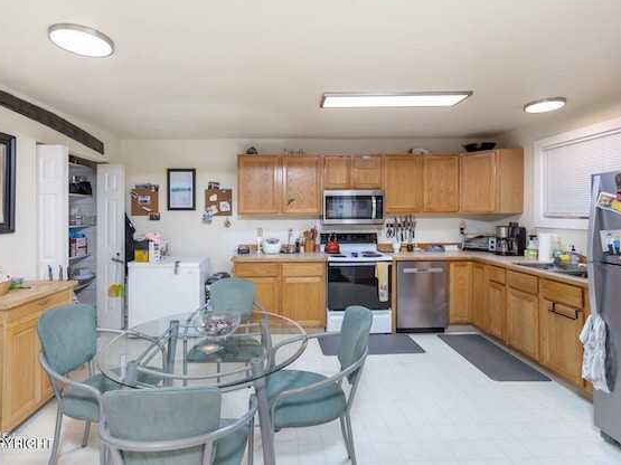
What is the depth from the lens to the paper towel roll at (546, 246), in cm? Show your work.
Opposite edges: (545, 233), (545, 262)
Actual size across the view ≈ 29.5 cm
Size in pixels = 262 − 233 = 29 px
Focal length ≈ 330 px
Depth = focal length × actual size / size in pixels = 330 × 29.5 / 29 = 335.7 cm
